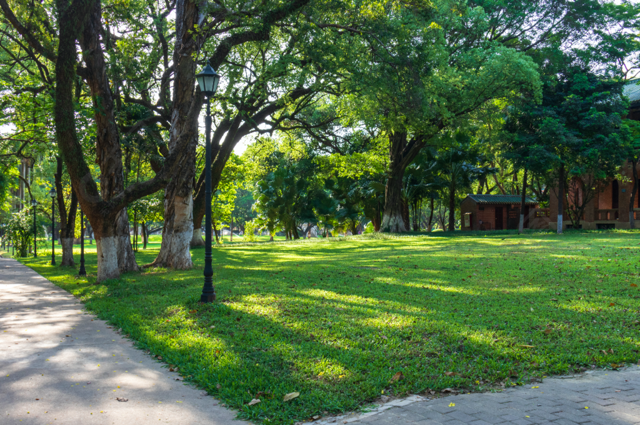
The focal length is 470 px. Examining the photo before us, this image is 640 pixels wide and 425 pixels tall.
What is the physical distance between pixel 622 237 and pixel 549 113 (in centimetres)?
869

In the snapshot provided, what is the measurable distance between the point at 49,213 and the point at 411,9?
134ft

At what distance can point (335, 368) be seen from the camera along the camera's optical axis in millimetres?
5266

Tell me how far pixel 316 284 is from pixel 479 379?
6.15m

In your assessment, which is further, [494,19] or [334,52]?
[494,19]

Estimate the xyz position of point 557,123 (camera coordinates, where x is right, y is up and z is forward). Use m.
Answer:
(13.67, 5.14, 27.27)

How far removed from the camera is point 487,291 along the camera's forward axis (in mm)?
9406

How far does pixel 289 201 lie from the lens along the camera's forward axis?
44.0m

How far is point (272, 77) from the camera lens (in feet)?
55.5

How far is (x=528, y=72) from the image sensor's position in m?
23.2

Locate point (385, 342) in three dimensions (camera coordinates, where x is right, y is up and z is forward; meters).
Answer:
(0.85, -1.69, 6.14)

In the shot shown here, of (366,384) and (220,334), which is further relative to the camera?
(220,334)

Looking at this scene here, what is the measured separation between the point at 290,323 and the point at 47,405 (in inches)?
135

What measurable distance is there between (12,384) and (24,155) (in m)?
18.1

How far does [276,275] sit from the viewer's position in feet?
42.6

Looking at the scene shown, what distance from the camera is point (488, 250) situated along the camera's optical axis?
1853 centimetres

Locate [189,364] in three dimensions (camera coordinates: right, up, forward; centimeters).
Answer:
(-156, -181, 565)

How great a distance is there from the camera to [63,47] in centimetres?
1166

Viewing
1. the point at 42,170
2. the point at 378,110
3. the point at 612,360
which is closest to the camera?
the point at 612,360

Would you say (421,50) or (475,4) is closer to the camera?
(421,50)

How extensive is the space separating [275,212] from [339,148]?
10.9 m

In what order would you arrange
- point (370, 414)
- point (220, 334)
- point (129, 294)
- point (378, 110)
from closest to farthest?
point (370, 414) → point (220, 334) → point (129, 294) → point (378, 110)

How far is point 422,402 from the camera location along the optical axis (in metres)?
4.51
